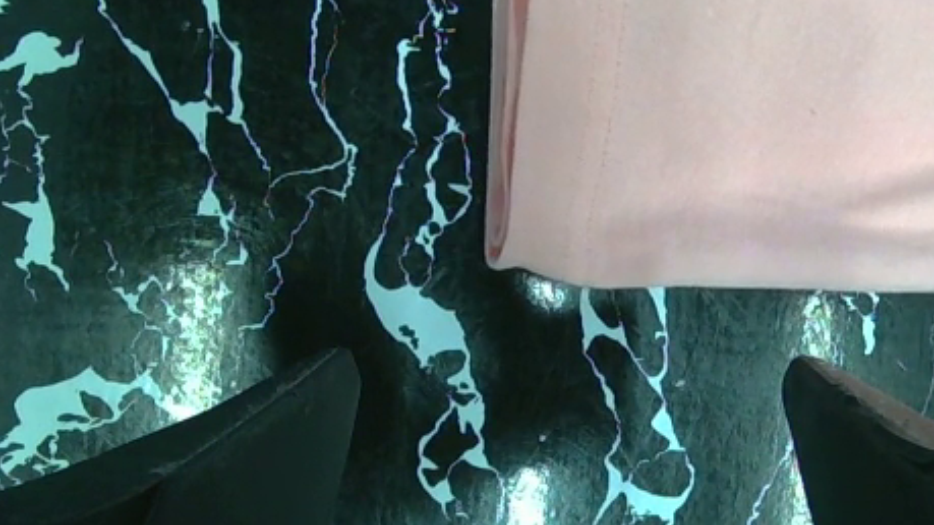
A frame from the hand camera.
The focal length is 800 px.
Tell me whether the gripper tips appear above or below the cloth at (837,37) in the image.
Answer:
Below
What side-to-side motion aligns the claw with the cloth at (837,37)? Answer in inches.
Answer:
2.9 in to the right
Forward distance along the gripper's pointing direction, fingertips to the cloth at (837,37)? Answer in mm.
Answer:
About 112 mm
